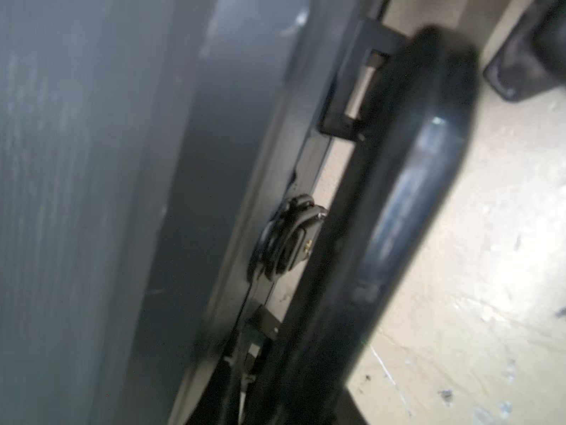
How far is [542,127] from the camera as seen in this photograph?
0.328 ft

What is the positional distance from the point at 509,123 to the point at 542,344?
0.306 ft

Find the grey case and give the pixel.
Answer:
(57, 184)

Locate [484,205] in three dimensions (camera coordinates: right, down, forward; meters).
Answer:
(0.091, -0.003, 0.111)

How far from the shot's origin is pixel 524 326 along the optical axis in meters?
0.113

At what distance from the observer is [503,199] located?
4.26 inches

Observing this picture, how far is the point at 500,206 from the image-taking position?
0.109 metres

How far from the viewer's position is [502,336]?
4.59 inches

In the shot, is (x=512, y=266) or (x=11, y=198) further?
(x=512, y=266)

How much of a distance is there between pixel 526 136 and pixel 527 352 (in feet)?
0.298

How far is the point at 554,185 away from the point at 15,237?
0.649 ft

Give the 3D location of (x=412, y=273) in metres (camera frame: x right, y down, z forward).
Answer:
(0.067, 0.029, 0.126)

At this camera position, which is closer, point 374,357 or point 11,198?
point 11,198

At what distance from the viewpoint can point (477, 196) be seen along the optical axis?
4.38 inches

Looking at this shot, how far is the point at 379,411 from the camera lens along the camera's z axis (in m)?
0.144

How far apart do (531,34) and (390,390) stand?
6.36 inches

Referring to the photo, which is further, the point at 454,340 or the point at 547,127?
the point at 454,340

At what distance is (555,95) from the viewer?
97mm
